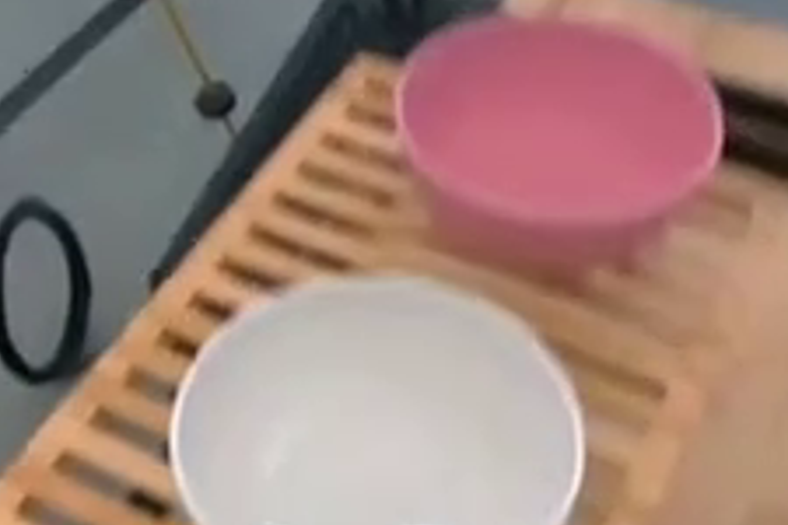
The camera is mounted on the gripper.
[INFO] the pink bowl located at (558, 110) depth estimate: 56.2 centimetres.
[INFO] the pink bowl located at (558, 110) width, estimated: 14.1 centimetres.
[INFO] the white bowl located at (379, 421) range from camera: 46.6 centimetres.
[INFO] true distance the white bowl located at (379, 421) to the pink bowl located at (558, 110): 20.5 centimetres.
